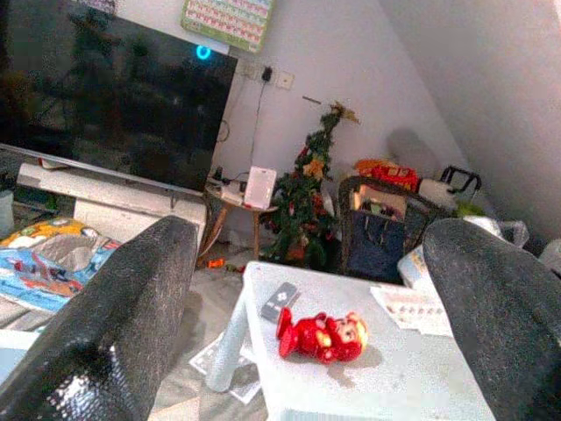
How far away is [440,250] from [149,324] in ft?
0.239

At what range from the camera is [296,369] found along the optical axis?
0.633 metres

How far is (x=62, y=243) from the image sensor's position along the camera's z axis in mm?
1108

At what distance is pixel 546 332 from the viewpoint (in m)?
0.059

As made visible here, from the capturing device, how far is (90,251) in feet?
4.027

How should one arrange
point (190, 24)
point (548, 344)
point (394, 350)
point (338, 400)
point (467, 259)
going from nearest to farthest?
point (548, 344) → point (467, 259) → point (338, 400) → point (394, 350) → point (190, 24)

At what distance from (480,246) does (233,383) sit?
1203mm

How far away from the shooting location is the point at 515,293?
0.067m

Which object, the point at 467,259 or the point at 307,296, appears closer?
the point at 467,259

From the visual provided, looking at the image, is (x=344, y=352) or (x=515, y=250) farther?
(x=344, y=352)

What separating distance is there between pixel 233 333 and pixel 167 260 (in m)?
0.998

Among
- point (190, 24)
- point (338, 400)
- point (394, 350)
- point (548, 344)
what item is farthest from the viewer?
point (190, 24)

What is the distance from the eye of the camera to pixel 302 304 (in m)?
0.850

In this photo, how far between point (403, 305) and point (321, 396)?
19.82 inches

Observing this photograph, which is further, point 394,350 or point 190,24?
point 190,24

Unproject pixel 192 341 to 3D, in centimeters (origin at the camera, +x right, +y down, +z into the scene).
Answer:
(-30.6, 48.1, 124.3)

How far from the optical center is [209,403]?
1.040 meters

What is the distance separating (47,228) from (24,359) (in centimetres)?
149.5

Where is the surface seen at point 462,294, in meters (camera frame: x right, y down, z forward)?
(0.043, 0.021, 0.083)

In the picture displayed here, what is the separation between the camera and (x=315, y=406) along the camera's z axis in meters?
0.568

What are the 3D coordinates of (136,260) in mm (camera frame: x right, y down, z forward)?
(-29, 11, 71)

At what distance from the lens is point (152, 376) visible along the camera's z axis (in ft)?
0.228

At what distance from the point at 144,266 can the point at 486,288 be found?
0.071m
